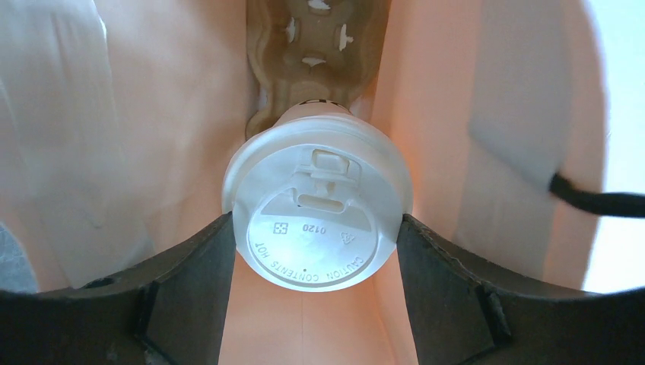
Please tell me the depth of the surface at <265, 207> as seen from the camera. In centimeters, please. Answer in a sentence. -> The camera is separated from the surface at <265, 207> by 14.1 centimeters.
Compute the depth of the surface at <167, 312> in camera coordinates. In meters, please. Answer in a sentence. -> Seen from the camera, the surface at <167, 312> lies at a depth of 0.078 meters.
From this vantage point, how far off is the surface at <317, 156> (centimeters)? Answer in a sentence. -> Relative to the camera, the surface at <317, 156> sits at a depth of 12.9 centimeters.
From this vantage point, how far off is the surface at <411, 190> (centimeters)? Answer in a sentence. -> The distance from the camera to the surface at <411, 190> is 14.2 centimeters.
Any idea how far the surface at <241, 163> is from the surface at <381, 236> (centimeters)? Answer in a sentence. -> The actual distance between the surface at <241, 163> and the surface at <381, 236> is close to 6.8 centimeters.
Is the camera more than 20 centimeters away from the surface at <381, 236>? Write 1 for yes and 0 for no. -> 0
